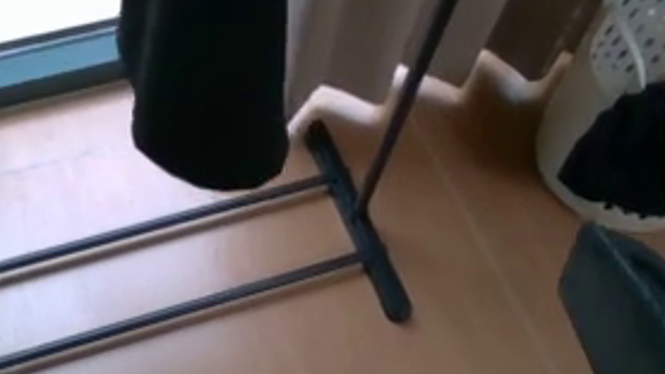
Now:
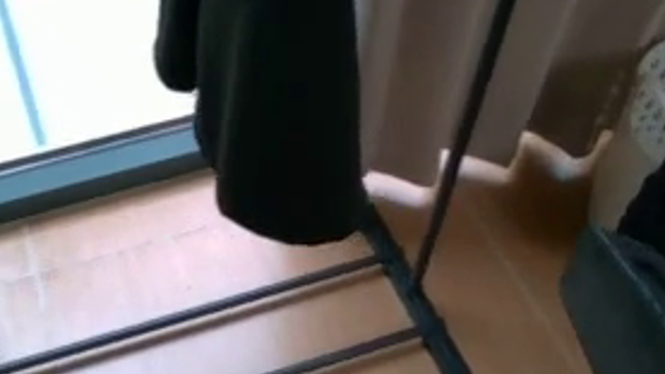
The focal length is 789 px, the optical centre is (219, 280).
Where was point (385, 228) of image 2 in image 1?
[333, 147]
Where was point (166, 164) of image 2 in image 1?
[108, 67]
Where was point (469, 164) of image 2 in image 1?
[427, 83]
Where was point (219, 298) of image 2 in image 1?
[159, 216]
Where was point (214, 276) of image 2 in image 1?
[156, 192]
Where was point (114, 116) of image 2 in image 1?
[51, 10]
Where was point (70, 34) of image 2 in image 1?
out of view
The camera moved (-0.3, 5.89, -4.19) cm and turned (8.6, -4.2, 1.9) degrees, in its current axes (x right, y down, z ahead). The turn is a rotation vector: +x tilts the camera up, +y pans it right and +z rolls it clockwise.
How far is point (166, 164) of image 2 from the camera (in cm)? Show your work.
Same point in image 1: (108, 67)
Lens distortion: small
With the camera's turn undone = (108, 67) rotated by (-8.6, 4.2, -1.9) degrees = (164, 194)
Shift in y = 194 - 164 = 30 px
Pixels from centre = 194 - 280 = -86 px
Depth = (focal length * move down - pixels from centre * move ahead) / shift = (789 * 5.89 - (-86) * (-4.19)) / 30 = (4647.21 - 360.34) / 30 = 4286.87 / 30 = 142.9 cm
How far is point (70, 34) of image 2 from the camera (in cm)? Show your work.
Same point in image 1: out of view, so can't triangulate
Depth by eye: about 136.0 cm
